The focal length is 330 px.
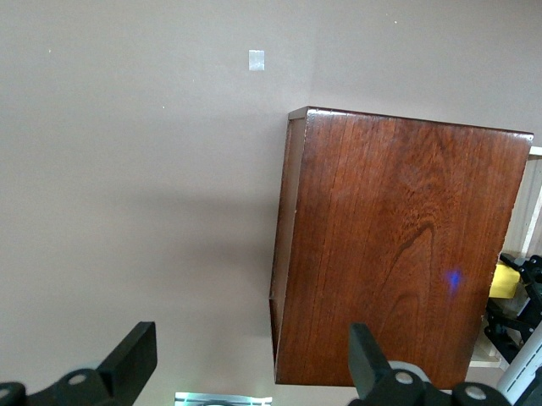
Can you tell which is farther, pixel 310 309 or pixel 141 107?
pixel 141 107

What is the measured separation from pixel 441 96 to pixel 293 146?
29.8 centimetres

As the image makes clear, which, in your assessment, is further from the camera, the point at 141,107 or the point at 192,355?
the point at 192,355

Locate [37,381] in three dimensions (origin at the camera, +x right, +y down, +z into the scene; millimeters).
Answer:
(-455, 337, 628)

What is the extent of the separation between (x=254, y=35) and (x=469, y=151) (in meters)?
0.35

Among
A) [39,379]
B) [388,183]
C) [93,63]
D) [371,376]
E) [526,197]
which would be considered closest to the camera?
[371,376]

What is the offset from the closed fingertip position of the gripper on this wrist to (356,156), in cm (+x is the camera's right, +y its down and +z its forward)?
(9.9, -11.6, 18.8)

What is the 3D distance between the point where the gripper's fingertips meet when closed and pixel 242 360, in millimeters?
542

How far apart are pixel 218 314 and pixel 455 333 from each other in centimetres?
39.4

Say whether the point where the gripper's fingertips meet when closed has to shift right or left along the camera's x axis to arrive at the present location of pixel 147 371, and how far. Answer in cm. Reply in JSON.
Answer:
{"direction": "left", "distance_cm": 4.4}

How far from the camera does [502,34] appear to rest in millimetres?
530

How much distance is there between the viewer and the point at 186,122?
0.53m

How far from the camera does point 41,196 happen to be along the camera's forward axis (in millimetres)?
546

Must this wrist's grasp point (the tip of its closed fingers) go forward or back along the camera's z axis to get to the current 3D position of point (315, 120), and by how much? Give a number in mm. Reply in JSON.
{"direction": "forward", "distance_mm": 176}

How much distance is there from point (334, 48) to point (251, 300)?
46.1 centimetres

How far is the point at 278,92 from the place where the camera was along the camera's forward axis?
1.738 ft

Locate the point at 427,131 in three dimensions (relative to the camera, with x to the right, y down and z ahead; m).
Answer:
(0.166, -0.081, 0.352)

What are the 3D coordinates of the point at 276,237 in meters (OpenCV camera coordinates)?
(0.005, 0.054, 0.580)

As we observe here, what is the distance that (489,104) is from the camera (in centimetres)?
55.6

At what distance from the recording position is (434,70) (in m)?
0.54

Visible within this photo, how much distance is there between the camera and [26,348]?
611 millimetres

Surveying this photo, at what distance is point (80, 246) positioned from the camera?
0.57 metres

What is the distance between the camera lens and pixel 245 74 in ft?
1.71

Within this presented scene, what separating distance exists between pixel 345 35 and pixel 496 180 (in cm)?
31.5

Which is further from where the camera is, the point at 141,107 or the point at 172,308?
the point at 172,308

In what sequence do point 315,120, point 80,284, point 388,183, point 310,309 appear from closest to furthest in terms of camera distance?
1. point 315,120
2. point 388,183
3. point 310,309
4. point 80,284

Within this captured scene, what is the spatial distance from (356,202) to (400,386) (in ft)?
0.91
